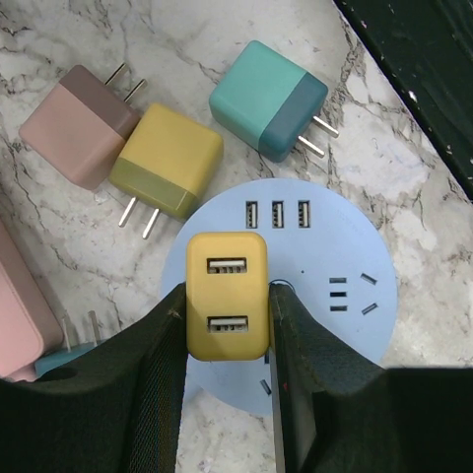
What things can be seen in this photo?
USB plug adapters, a round power hub, a pink object, gripper fingers, a marbled surface

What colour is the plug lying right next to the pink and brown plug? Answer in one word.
Yellow

In terms of depth, which comes first from the camera: the yellow plug @ <227, 296> or the round blue socket hub @ <333, 245>?
The yellow plug.

Estimate the yellow plug @ <227, 296>'s real width, not how big it looks in the image.
About 0.025 m.

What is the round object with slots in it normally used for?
It is used to supply power to plugs and USB cables.

